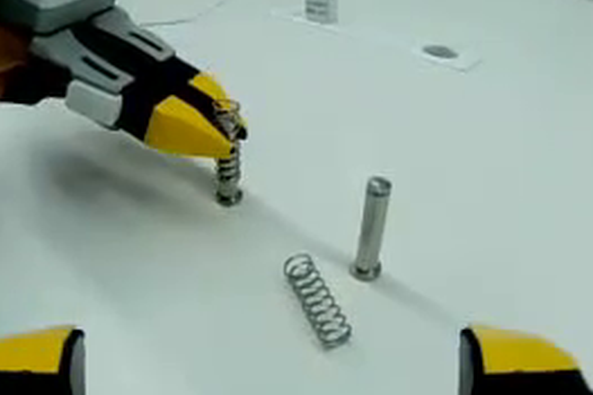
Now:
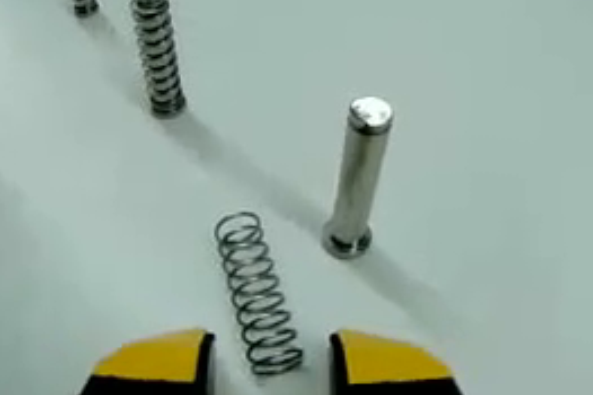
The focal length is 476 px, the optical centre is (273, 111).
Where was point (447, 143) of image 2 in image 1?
[426, 208]
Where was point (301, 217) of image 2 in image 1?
[336, 260]
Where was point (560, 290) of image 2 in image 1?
[510, 289]
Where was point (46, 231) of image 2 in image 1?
[162, 280]
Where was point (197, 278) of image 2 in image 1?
[276, 299]
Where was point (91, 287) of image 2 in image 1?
[205, 311]
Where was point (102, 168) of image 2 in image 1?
[193, 238]
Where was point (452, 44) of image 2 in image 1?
[425, 141]
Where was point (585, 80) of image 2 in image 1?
[526, 156]
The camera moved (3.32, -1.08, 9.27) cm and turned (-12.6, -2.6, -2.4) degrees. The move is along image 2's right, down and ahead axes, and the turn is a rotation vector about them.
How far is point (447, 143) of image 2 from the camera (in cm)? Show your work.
Match in image 1: (426, 208)
Lens distortion: too large to triangulate
Depth by eye ≈ 19.1 cm
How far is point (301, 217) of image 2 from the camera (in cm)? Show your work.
Match in image 1: (336, 260)
Lens distortion: too large to triangulate
Depth by eye ≈ 16.3 cm
